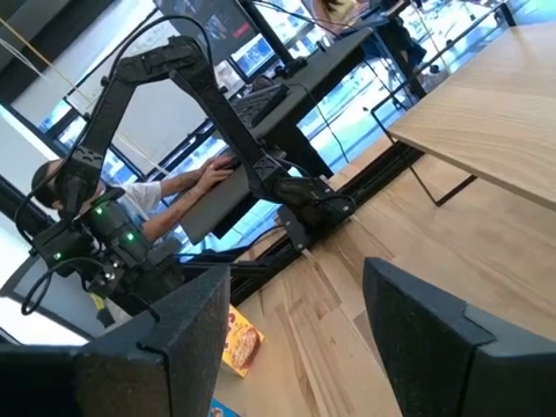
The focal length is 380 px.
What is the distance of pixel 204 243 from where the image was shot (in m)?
1.010

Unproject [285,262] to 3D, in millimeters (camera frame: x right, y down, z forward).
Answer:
(14, 104, 725)

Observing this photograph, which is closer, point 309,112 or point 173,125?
point 309,112

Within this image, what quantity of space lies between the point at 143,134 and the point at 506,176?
313.4 centimetres

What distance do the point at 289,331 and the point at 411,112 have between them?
1.188ft

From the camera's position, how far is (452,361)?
6.5cm

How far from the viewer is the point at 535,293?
1.246ft

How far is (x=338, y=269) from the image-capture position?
2.013 ft

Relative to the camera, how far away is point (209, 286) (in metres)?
0.083

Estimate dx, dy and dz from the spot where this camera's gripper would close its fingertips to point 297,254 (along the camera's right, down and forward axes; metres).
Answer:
(0.031, 0.069, 0.611)

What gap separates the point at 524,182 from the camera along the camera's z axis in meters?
0.289

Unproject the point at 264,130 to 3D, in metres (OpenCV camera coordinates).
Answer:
(-0.038, -0.215, 1.032)

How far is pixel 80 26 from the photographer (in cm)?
305.0

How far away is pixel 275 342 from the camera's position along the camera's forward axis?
58.2 cm

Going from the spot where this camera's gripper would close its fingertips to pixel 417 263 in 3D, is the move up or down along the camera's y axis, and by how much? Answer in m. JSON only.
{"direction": "down", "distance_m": 0.055}

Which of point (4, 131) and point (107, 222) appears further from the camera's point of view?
point (4, 131)

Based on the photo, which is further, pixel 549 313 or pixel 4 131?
pixel 4 131

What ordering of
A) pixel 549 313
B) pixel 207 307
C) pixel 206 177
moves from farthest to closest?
pixel 206 177 → pixel 549 313 → pixel 207 307

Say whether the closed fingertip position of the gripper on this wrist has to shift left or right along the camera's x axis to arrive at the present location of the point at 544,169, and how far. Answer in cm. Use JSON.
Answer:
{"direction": "right", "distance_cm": 19.2}

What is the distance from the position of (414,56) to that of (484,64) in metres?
2.770

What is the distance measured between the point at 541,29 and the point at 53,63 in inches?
142.26

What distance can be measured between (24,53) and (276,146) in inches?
122.43

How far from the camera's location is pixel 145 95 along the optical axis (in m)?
3.000

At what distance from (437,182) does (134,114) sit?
114.28 inches

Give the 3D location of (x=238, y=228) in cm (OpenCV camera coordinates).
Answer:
(-11.0, 5.5, 101.7)

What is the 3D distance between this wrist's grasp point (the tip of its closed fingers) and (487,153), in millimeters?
301

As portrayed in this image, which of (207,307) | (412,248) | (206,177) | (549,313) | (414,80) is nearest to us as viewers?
(207,307)
